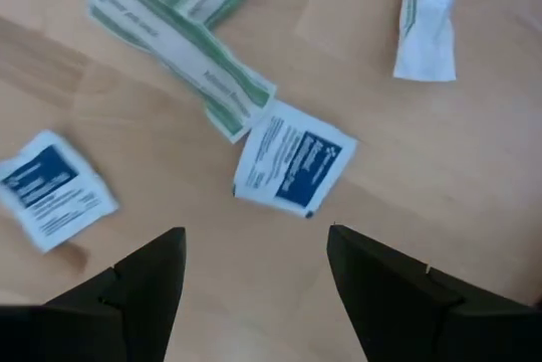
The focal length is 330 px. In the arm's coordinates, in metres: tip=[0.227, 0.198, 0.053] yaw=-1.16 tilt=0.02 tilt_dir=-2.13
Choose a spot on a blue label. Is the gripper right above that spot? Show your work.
Blue label: pixel (292, 167)
Spot straight below the gripper: (249, 184)
Offset right in the image: about 0.021 m
Offset up in the image: about 0.006 m
Image right, in the arm's axes = (cos(yaw), sin(yaw)) = (cos(-1.16), sin(-1.16)) = (0.399, -0.917)
Image up, in the arm's axes = (-sin(yaw), cos(yaw)) = (0.917, 0.399)
Move = offset right * image right + offset up * image up = 0.021 * (0.399, -0.917) + 0.006 * (0.917, 0.399) = (0.014, -0.017) m
Target = tip + move = (0.227, 0.198) + (0.014, -0.017) = (0.241, 0.181) m
Distance to move = sqrt(0.014^2 + (-0.017)^2) = 0.022 m
Lined up (within 0.02 m)? 0.022 >= 0.02, so no
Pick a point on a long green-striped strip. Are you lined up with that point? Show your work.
Long green-striped strip: pixel (204, 70)
Spot straight below the gripper: (249, 184)
Offset right in the image: about -0.019 m
Offset up in the image: about 0.051 m
Image right, in the arm's axes = (cos(yaw), sin(yaw)) = (cos(-1.16), sin(-1.16)) = (0.399, -0.917)
Image up, in the arm's axes = (-sin(yaw), cos(yaw)) = (0.917, 0.399)
Move = offset right * image right + offset up * image up = -0.019 * (0.399, -0.917) + 0.051 * (0.917, 0.399) = (0.039, 0.038) m
Target = tip + move = (0.227, 0.198) + (0.039, 0.038) = (0.266, 0.236) m
Distance to move = sqrt(0.039^2 + 0.038^2) = 0.054 m
Lined up (within 0.02 m)? 0.054 >= 0.02, so no
